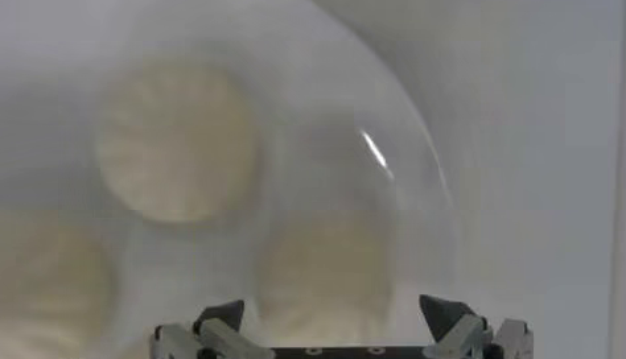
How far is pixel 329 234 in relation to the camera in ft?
0.81

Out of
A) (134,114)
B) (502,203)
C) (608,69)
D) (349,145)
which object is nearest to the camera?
(134,114)

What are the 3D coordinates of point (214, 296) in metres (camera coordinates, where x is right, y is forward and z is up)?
(-0.053, 0.230, -0.063)

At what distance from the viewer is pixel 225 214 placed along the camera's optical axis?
234 mm

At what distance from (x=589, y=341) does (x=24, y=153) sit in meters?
0.38

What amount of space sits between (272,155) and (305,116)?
0.092ft

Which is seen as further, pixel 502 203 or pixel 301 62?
pixel 502 203

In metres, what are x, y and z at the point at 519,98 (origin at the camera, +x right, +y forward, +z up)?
(0.141, 0.299, 0.055)

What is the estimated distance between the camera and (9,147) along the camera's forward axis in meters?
0.20

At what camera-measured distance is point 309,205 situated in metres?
0.25

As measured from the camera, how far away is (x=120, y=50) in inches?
8.47

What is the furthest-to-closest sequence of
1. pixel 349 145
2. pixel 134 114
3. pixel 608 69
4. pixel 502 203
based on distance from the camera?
pixel 608 69
pixel 502 203
pixel 349 145
pixel 134 114

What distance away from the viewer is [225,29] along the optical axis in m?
0.23

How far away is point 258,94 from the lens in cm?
23.8

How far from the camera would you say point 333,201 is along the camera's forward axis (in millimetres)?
250

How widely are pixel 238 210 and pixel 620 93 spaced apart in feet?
0.97

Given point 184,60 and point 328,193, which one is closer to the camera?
point 184,60

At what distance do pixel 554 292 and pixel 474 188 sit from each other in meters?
0.10

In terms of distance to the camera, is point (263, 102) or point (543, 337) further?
point (543, 337)

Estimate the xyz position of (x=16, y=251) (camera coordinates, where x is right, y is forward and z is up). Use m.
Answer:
(-0.140, 0.202, -0.034)

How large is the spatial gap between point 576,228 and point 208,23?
28.3 centimetres

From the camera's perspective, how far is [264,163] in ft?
0.79

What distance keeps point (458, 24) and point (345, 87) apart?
0.335ft
